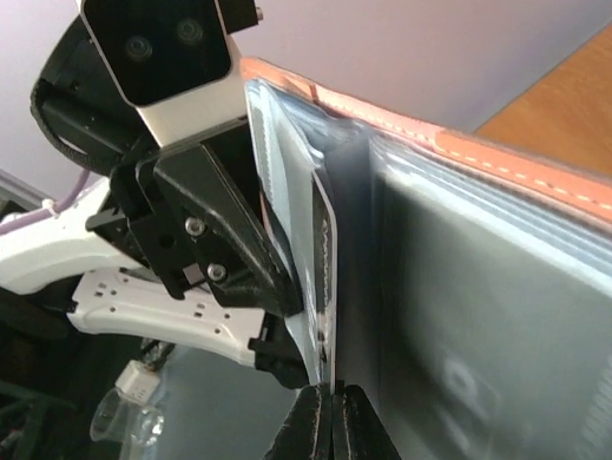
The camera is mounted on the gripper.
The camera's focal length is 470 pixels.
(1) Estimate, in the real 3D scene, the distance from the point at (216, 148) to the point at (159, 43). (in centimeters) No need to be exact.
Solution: Somewhere around 4 centimeters.
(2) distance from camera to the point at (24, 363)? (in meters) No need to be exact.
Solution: Its depth is about 3.61 meters.
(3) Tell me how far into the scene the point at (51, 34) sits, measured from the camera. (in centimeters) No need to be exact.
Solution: Somewhere near 58 centimeters.
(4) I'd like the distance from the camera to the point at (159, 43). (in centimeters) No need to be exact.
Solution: Around 16 centimeters.
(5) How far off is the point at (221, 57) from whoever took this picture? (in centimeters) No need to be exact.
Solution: The camera is 18 centimeters from the point at (221, 57).
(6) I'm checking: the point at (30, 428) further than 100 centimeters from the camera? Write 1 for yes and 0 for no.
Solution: 1
